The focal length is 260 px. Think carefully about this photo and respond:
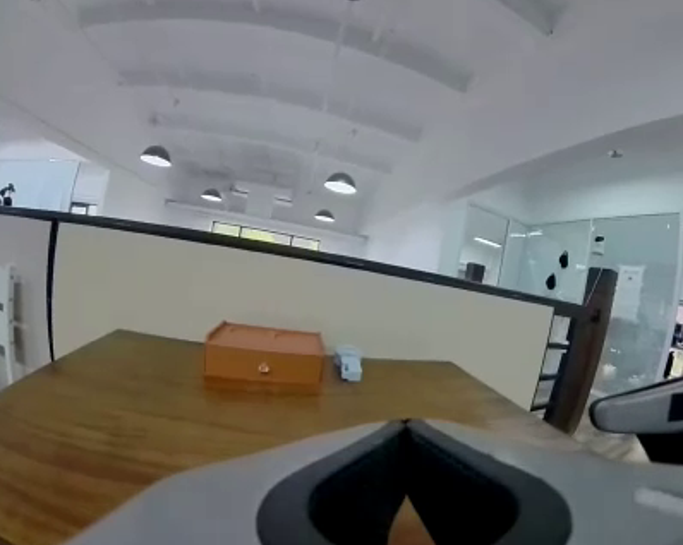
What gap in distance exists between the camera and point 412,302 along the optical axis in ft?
2.454

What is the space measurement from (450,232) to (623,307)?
98.20 inches

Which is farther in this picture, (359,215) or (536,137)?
(359,215)

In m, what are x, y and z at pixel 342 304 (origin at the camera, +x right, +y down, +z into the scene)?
(0.001, 0.087, 0.716)

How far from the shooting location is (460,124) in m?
2.920

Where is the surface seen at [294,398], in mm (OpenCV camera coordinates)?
(-94, 230, 456)

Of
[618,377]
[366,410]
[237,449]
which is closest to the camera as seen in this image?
[237,449]

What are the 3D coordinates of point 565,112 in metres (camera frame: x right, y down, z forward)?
(1.611, -1.309, 1.357)

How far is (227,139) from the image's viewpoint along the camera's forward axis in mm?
4806

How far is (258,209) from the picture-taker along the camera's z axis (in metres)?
6.194

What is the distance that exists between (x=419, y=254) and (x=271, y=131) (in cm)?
352.5

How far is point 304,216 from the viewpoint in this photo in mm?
6403

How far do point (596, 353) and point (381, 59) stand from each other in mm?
3731

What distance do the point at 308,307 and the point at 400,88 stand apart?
3697mm

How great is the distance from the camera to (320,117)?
408.0 centimetres

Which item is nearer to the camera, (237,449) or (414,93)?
(237,449)

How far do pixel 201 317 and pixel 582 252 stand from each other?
408.7cm

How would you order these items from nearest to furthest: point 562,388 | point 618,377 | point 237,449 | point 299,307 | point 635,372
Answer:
point 237,449
point 299,307
point 562,388
point 635,372
point 618,377

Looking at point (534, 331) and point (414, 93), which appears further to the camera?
point (414, 93)

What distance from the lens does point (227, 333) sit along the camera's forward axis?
56.7cm

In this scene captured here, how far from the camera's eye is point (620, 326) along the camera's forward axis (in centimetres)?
186.3

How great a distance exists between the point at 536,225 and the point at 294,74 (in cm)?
435.4

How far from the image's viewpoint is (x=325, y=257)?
722 millimetres
